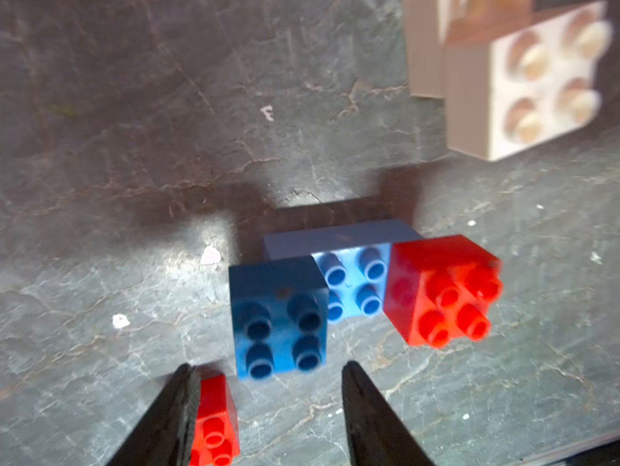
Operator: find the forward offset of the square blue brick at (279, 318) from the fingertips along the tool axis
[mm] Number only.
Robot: 7
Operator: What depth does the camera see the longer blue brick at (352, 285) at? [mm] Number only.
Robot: 120
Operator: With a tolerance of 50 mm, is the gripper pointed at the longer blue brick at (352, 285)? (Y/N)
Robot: Y
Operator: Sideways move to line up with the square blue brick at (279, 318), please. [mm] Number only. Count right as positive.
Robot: 3
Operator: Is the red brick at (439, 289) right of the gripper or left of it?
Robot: right
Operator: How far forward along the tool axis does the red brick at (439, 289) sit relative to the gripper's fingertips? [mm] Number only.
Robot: 15
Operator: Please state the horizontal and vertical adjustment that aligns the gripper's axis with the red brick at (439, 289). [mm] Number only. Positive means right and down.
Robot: (57, -21)
